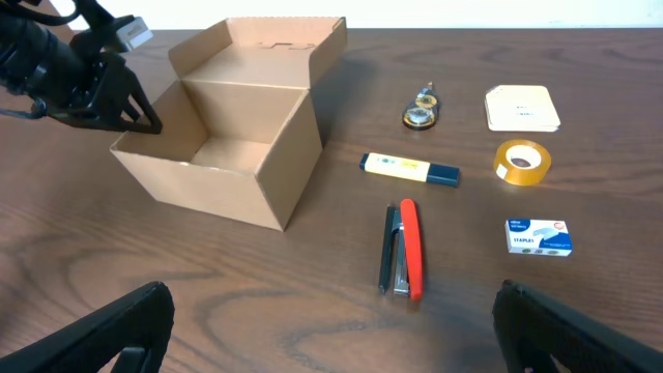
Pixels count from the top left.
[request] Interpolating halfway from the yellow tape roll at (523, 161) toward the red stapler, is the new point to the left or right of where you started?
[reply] Left
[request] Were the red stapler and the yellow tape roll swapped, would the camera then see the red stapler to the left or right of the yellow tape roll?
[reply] Right
